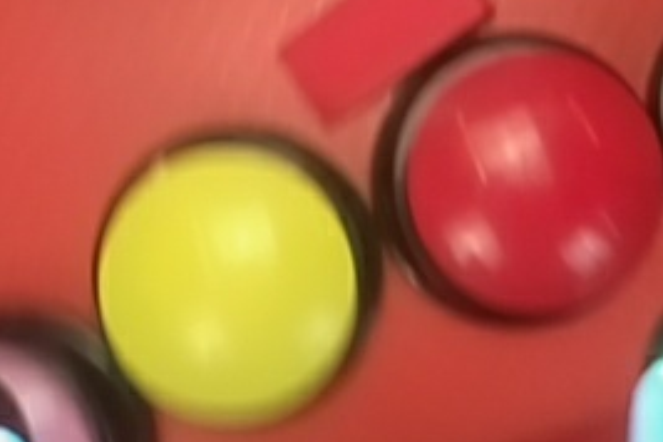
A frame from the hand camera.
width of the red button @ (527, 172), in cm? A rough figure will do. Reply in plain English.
A gripper closing on the red button @ (527, 172) needs an opening of about 7 cm.

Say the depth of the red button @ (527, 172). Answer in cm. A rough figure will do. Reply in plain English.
From where the picture was taken, the red button @ (527, 172) is about 22 cm away.

